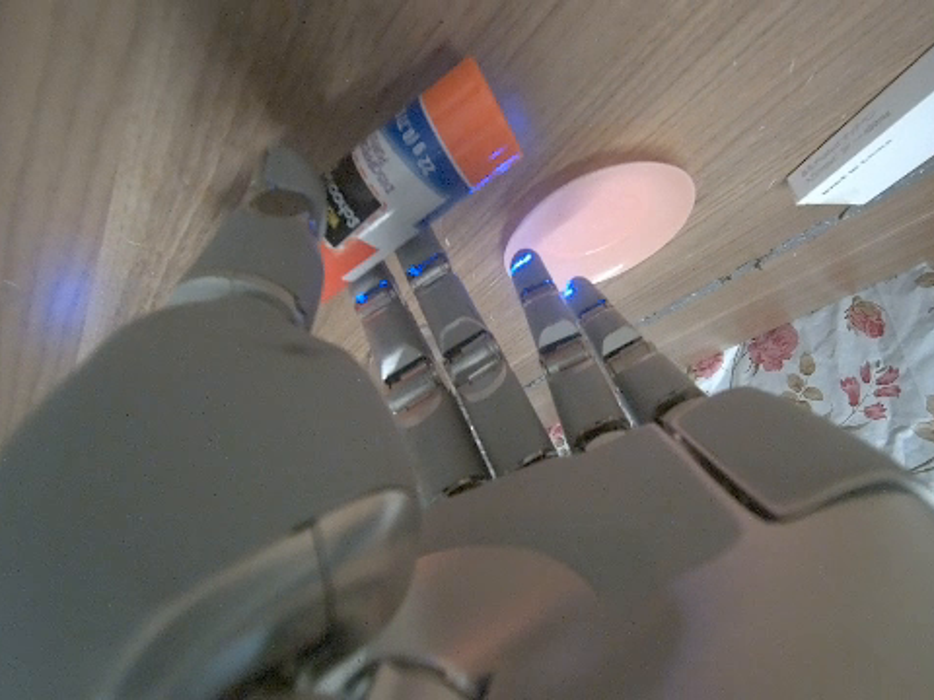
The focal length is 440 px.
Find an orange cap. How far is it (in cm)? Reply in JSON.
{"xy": [460, 104], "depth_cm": 10.8}
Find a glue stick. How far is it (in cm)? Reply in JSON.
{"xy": [434, 154], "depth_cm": 11.1}
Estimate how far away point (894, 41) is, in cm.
17.0
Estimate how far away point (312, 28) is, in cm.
11.2
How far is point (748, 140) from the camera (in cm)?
20.1
